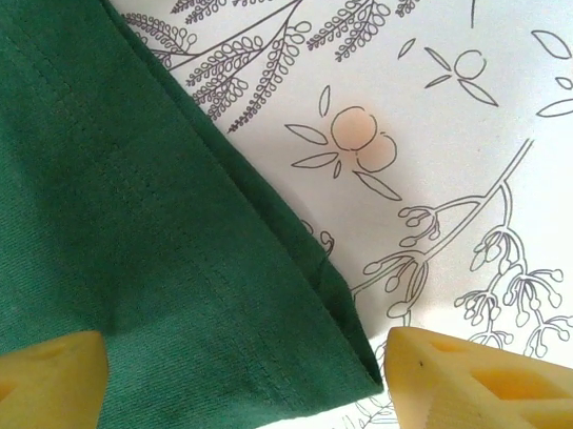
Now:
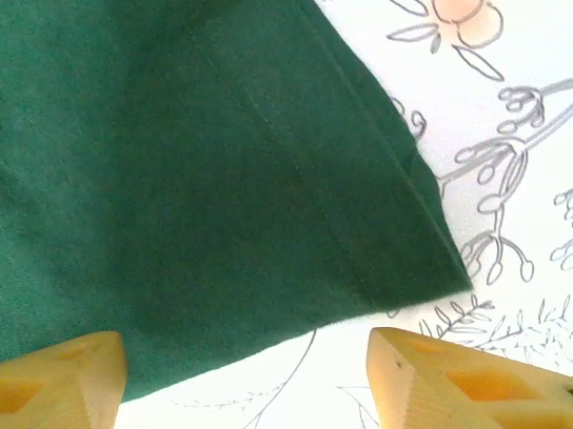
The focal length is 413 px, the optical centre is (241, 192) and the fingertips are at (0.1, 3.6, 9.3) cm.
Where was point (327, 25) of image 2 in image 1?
[232, 155]
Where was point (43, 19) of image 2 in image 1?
out of view
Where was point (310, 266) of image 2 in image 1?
[231, 382]
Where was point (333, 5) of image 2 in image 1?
[238, 136]
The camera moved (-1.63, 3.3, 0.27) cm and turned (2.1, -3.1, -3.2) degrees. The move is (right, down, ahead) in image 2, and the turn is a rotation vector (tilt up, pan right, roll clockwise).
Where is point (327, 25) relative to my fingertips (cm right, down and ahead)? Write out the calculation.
Same point in image 1: (232, 155)
Lens distortion: small
Without the rotation = (232, 155) rotated by (-2.1, 3.1, 3.2) degrees = (256, 170)
Disparity in y = 170 - 25 = 145 px
Pixels from centre = 170 - 192 = -22 px
Depth = (focal length · move down - pixels from centre · move ahead) / disparity = (413 · 3.3 - (-22) · 0.27) / 145 = (1362.9 - (-5.94)) / 145 = 1368.84 / 145 = 9.4 cm
Right of the camera = (x - centre x) · depth / focal length = (327 - 241) · 9.4 / 413 = 2.0 cm
Down from the camera = (y - centre y) · depth / focal length = (25 - 192) · 9.4 / 413 = -3.8 cm
From the fingertips = (right, down, depth) - fingertips = (2.0, -3.8, 9.4) - (0.1, 3.6, 9.3) = (1.9, -7.4, 0.1) cm
Between the fingers? no
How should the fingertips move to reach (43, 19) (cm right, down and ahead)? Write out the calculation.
Same point in image 1: out of view, so can't triangulate
Estimated depth ≈ 9.9 cm
Right of the camera = (x - centre x) · depth / focal length = (43 - 241) · 9.9 / 413 = -4.7 cm
Down from the camera = (y - centre y) · depth / focal length = (19 - 192) · 9.9 / 413 = -4.1 cm
From the fingertips = (right, down, depth) - fingertips = (-4.7, -4.1, 9.9) - (0.1, 3.6, 9.3) = (-4.8, -7.7, 0.6) cm
Between the fingers? no
